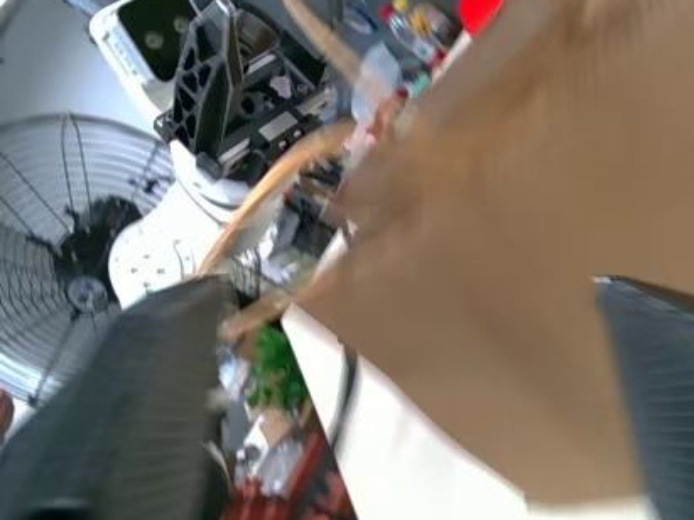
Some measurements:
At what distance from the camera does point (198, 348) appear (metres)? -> 0.085
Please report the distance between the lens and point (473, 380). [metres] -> 0.228
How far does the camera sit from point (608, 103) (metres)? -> 0.141
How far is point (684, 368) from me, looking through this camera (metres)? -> 0.073
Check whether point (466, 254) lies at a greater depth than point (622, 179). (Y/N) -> Y
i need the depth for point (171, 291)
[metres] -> 0.093
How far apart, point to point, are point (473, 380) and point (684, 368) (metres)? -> 0.158
